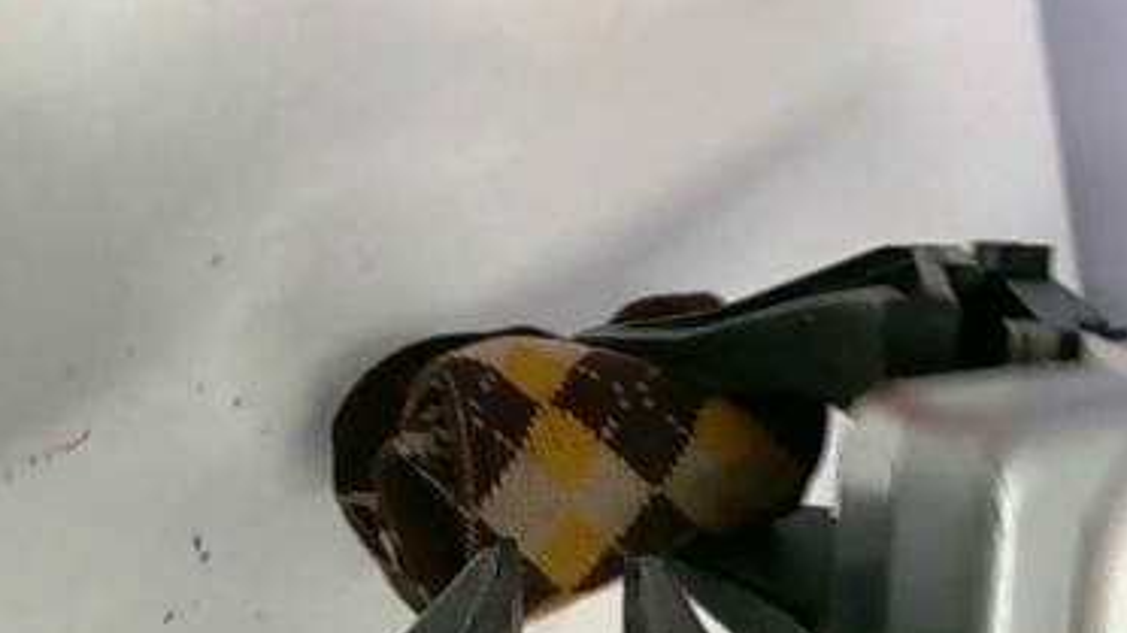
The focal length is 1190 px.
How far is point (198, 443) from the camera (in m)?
0.261
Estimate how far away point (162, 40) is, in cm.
24.9
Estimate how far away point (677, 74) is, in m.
0.368
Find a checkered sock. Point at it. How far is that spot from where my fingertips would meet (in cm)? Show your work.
Where the fingertips would meet: at (572, 579), depth ≈ 14.9 cm
Checkered sock: at (558, 446), depth ≈ 21.8 cm
Forward = object depth - fingertip depth = 21.8 - 14.9 = 6.9 cm
Right of the fingertips ≈ -0.5 cm
Down from the fingertips ≈ -1.6 cm
Straight-line distance = √(forward² + right² + down²) = √(6.9² + (-0.5)² + (-1.6)²) = 7.1 cm
